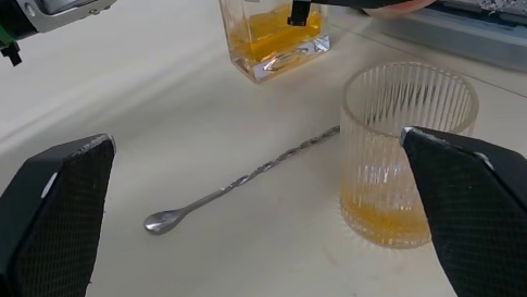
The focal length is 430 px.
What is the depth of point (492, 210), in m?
0.070
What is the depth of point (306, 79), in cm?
40.2
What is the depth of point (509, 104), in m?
0.334
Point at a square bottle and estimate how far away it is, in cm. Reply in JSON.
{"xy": [273, 37], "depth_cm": 38.8}
